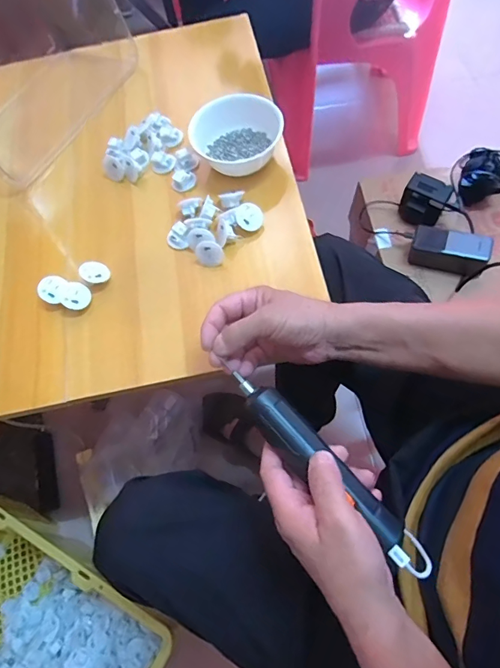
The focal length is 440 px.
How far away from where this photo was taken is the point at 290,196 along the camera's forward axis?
54.8 cm

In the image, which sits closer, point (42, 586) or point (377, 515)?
point (377, 515)

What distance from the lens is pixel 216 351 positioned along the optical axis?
0.406m

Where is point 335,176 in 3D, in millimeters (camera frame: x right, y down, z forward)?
(231, -420, 1164)

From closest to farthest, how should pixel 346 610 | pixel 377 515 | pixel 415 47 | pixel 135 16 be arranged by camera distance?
1. pixel 346 610
2. pixel 377 515
3. pixel 415 47
4. pixel 135 16

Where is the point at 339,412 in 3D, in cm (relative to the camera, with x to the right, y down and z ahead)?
(17.4, 15.3, 84.4)

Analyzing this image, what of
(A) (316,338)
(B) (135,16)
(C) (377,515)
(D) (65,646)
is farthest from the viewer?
(B) (135,16)

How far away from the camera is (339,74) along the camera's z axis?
1.223 metres

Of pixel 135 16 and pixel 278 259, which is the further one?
pixel 135 16

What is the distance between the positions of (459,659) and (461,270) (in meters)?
0.601

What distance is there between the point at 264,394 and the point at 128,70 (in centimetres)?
58.1

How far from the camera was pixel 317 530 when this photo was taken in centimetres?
31.3

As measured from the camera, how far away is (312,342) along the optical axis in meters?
0.391

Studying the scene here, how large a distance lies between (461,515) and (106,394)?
0.358 m

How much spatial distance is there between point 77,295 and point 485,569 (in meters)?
0.470

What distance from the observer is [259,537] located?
0.418 metres

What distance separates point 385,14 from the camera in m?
0.898

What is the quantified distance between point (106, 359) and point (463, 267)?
0.611 meters

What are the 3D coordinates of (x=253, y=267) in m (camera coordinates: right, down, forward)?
(0.005, -0.080, 0.522)

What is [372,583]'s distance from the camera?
0.970ft

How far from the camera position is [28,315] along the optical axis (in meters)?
0.522

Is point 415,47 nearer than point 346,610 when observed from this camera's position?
No

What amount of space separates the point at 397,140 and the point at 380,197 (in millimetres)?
469
